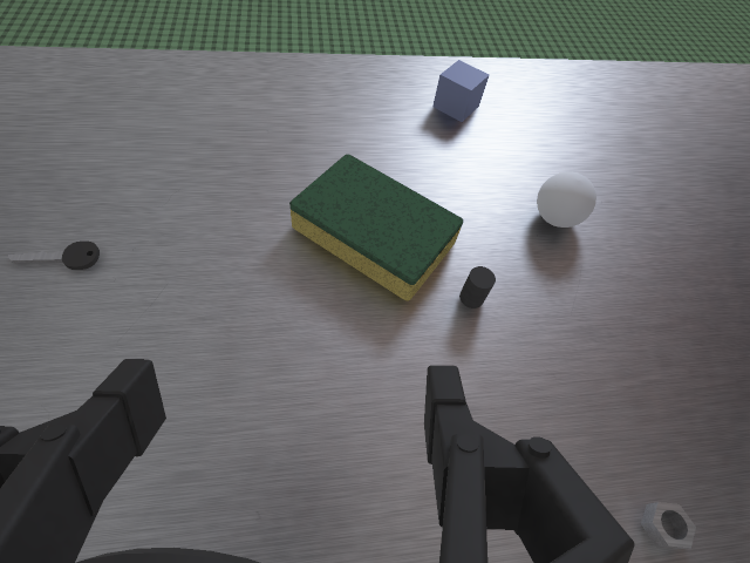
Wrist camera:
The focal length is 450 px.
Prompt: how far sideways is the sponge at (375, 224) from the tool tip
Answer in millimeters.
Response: 19 mm to the right.

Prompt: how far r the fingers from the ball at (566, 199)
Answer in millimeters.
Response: 252 mm.

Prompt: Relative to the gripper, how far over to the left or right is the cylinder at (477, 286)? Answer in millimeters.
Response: 82 mm to the right.

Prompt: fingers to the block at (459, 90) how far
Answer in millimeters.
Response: 327 mm.

